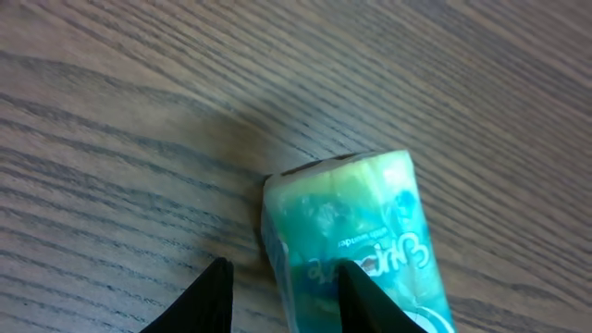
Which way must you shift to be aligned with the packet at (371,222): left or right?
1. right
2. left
1
